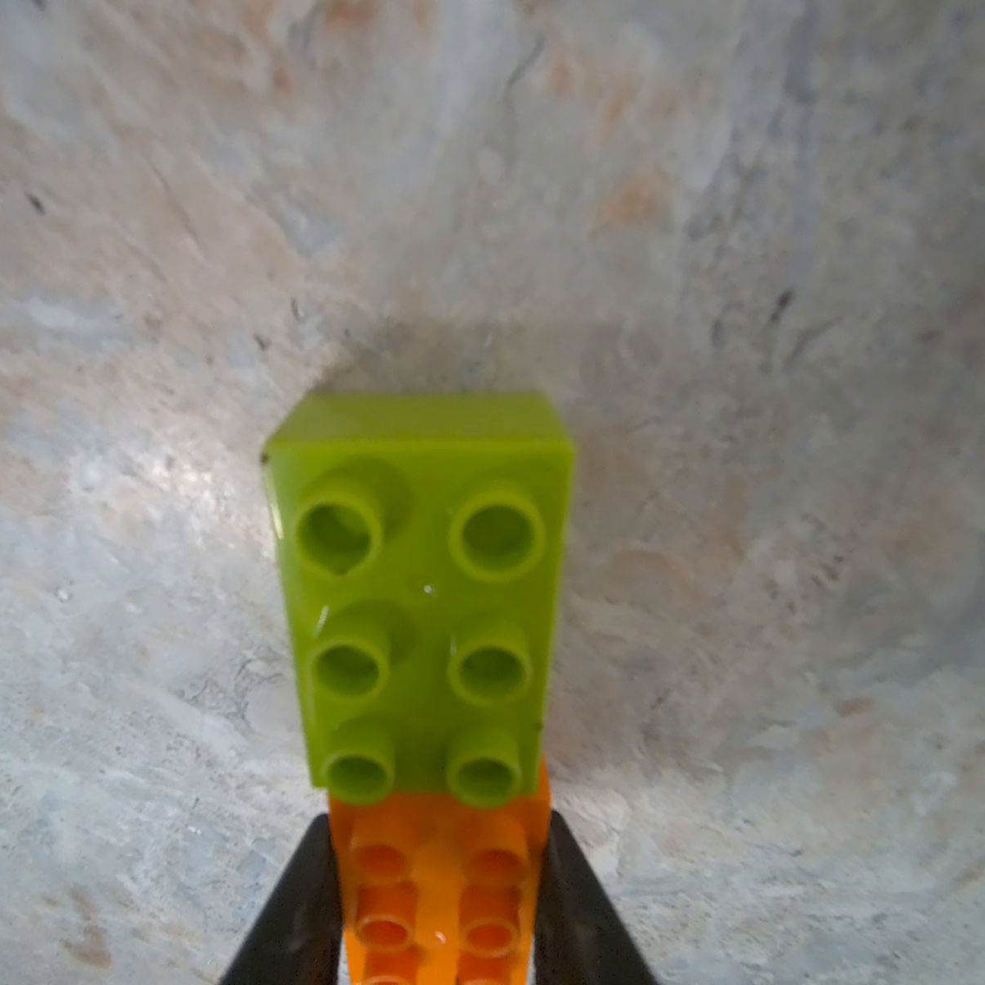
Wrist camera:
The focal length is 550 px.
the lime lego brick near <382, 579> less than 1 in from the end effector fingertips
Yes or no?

No.

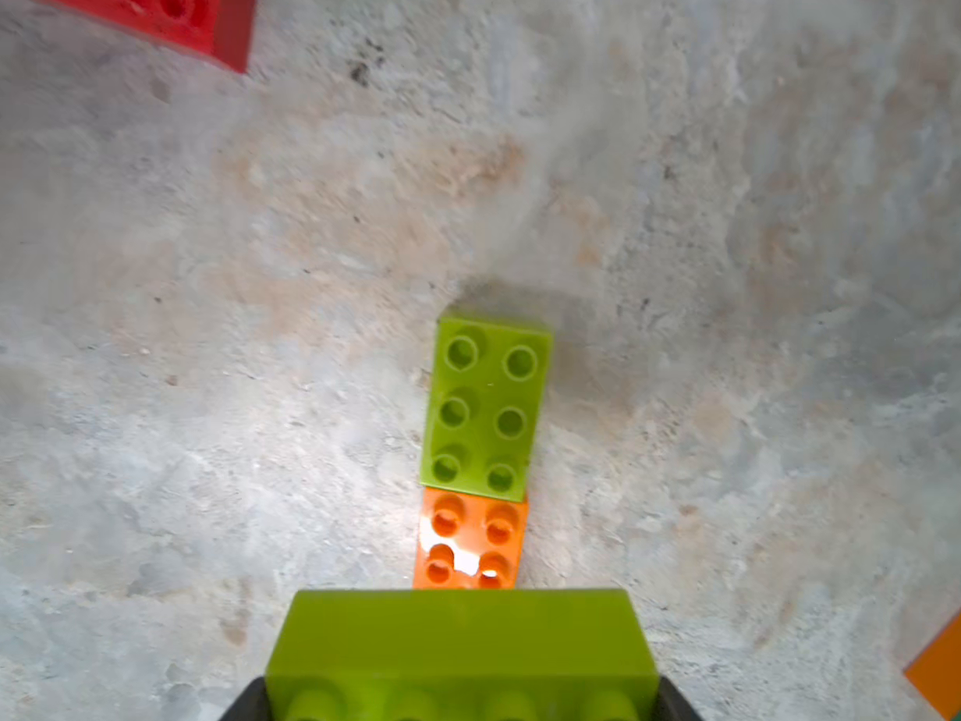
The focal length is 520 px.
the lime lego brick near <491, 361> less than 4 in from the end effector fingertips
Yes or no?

Yes.

